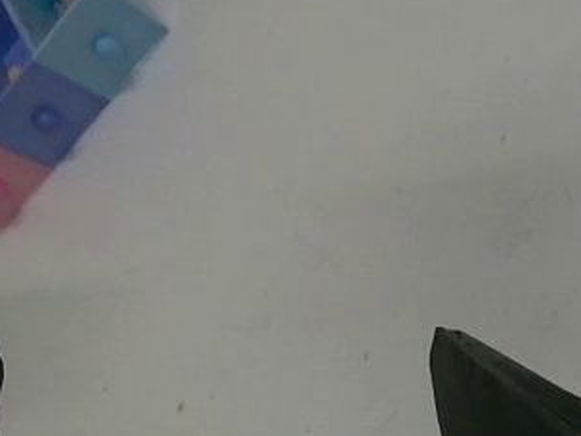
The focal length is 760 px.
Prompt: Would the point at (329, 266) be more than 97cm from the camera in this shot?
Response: No

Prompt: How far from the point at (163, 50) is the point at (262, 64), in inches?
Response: ~4.1in

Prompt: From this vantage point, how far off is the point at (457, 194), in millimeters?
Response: ~391mm

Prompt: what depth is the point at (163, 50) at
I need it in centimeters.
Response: ~56.9cm

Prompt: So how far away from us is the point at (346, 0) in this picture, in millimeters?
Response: ~478mm

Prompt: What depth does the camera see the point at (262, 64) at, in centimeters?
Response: ~50.3cm

